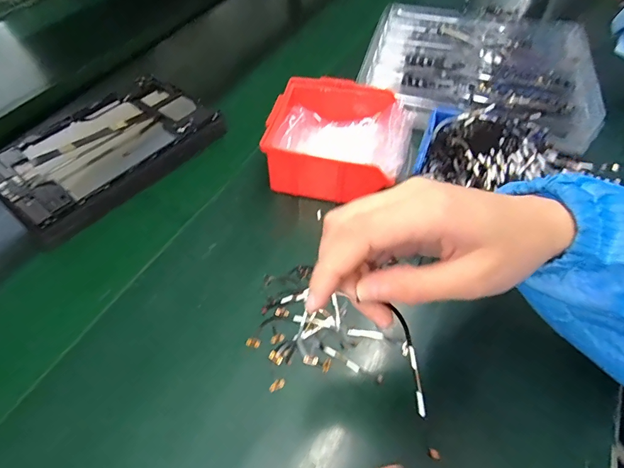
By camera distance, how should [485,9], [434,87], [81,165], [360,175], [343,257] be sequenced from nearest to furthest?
[343,257], [360,175], [81,165], [434,87], [485,9]

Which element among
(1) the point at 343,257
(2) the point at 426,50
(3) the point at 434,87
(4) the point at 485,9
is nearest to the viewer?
(1) the point at 343,257

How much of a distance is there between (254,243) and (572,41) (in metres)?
0.49

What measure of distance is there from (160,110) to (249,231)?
205mm

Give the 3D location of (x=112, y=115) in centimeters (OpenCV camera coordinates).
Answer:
(-24.9, -14.8, 48.5)

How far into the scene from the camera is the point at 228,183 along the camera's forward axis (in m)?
0.42

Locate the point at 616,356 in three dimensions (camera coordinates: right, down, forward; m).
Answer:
(0.201, 0.081, 0.264)

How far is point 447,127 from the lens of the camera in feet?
1.36

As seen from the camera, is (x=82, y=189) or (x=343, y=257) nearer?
(x=343, y=257)

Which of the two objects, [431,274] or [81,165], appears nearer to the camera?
[431,274]

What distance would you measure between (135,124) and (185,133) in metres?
0.07

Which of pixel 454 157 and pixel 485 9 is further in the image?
pixel 485 9

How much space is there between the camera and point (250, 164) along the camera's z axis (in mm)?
429

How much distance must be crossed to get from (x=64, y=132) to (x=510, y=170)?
49.1 cm

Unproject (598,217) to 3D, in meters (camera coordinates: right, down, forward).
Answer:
(0.149, -0.009, 0.208)

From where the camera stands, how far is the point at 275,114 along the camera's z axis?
1.338 feet

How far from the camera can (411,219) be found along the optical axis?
0.17m

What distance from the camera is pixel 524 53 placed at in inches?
20.36

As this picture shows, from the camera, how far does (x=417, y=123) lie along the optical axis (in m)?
0.48

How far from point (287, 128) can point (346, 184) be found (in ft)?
0.30

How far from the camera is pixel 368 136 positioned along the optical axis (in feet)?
1.48

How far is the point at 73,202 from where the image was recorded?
1.305 ft

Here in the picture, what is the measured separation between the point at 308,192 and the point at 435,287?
251mm
